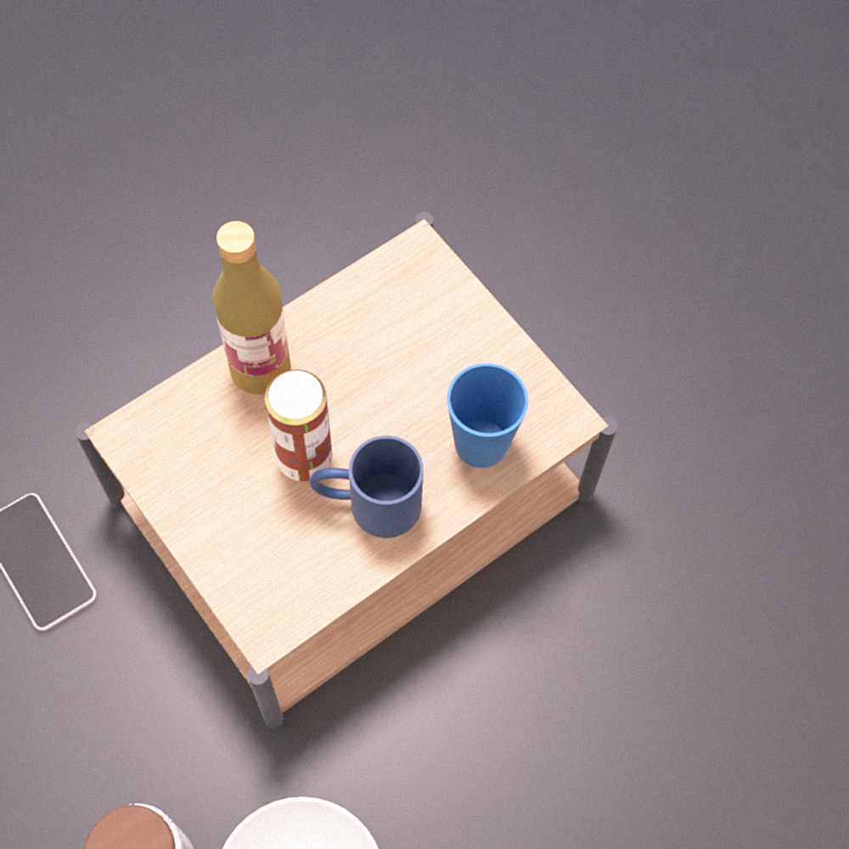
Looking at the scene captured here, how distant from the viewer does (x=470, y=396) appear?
48.90 inches

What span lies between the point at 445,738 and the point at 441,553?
0.189 meters

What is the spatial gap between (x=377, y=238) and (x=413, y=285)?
0.249 m

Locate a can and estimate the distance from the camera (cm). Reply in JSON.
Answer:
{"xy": [299, 424], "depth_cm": 113.7}

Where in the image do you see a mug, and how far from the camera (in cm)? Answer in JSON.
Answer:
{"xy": [381, 480], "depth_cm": 125.3}

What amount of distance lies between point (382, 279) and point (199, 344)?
274mm

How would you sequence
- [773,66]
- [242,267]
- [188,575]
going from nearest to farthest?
[242,267]
[188,575]
[773,66]

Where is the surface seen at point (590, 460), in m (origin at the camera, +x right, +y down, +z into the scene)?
(0.168, 0.037, 1.349)

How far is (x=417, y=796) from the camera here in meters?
1.306

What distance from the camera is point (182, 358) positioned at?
1506 millimetres

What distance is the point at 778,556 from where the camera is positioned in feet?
4.660

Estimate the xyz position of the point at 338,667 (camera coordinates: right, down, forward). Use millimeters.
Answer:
(-87, 245, 1342)

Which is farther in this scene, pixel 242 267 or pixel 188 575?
pixel 188 575

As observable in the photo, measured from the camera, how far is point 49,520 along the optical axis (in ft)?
4.628

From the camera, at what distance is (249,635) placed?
119.1 cm

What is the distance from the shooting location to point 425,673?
53.46 inches

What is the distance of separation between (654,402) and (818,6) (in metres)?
0.636

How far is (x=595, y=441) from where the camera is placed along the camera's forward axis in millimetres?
1309

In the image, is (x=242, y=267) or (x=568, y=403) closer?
(x=242, y=267)
